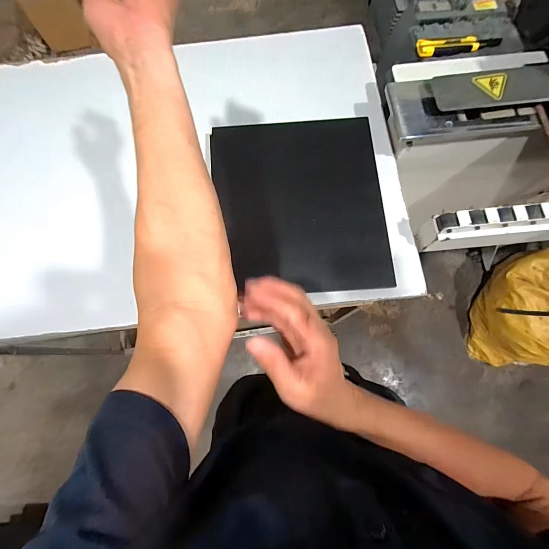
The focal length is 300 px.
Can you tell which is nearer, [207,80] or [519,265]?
[207,80]

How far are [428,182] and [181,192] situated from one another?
682 mm

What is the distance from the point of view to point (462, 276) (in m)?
1.600

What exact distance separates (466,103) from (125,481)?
75.8 centimetres

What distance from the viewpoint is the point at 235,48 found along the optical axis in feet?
2.679

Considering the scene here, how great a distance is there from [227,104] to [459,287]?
1.471 meters

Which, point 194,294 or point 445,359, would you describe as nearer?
point 194,294

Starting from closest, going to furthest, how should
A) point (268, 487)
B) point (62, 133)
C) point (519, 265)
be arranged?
point (268, 487), point (62, 133), point (519, 265)

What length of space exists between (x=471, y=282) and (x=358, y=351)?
717 mm

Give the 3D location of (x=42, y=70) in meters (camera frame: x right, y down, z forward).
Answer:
(-0.639, -0.562, 0.838)

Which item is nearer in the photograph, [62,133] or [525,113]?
[525,113]

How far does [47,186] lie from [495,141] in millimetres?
1125

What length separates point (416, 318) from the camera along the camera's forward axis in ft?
5.138

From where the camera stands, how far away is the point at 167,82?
0.892ft

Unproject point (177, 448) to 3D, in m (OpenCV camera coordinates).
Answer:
(-0.065, 0.118, 0.206)

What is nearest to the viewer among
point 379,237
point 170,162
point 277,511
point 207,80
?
point 277,511

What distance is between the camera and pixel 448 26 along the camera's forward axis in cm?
71.7

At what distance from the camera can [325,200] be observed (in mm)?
587

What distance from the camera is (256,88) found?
784 mm

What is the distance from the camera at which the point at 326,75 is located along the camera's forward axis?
2.531 ft

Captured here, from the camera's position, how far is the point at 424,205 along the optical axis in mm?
921

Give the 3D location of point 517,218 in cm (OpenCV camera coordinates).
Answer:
(43.3, -10.1, 54.2)

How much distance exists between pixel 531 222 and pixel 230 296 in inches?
22.55
